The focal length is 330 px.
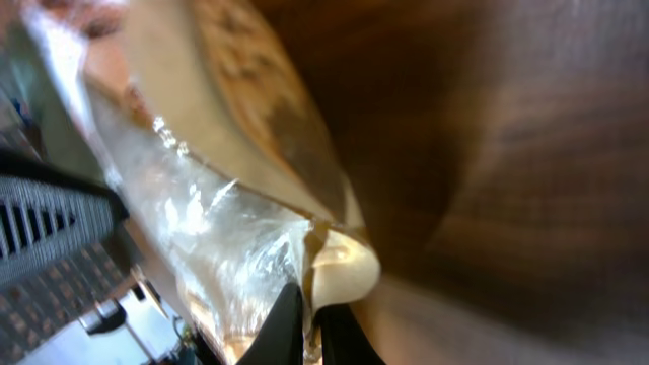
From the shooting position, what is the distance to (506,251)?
0.064 metres

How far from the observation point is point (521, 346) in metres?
0.072

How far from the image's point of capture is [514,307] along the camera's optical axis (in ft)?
0.225

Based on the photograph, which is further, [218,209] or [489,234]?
[218,209]

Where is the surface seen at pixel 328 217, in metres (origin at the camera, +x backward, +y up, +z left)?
(-0.084, -0.009, -0.002)

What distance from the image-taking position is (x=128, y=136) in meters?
0.114

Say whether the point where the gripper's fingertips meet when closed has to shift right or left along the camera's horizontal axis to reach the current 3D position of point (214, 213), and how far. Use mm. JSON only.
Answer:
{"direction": "left", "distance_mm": 33}

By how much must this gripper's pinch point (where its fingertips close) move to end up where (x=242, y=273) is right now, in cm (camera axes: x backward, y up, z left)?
(-0.8, 0.6, 2.4)

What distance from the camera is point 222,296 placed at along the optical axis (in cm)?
11.0

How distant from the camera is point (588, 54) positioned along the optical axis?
41 mm

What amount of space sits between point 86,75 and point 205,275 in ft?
0.266

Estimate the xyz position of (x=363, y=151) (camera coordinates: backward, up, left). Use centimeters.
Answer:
(-7.8, 0.7, -1.0)

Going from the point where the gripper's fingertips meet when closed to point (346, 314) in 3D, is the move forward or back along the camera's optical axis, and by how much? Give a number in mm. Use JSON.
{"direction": "back", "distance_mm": 22}

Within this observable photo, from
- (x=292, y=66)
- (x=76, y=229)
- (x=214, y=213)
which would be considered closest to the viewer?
(x=292, y=66)

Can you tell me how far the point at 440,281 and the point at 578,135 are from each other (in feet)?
0.155

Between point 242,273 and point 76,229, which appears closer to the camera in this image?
point 242,273

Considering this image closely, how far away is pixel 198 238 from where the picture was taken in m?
0.109

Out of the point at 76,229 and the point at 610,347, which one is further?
the point at 76,229

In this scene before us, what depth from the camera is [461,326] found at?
82 millimetres

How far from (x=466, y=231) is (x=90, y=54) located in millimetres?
129

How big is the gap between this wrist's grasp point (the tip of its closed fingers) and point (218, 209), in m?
0.041

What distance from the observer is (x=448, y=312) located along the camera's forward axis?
0.274 feet

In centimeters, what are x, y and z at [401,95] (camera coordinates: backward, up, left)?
(-6.4, 1.7, -1.5)

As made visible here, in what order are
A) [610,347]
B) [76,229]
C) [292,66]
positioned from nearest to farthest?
[610,347]
[292,66]
[76,229]

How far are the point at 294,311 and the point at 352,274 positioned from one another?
0.064 ft

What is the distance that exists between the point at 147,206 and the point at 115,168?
1.9 cm
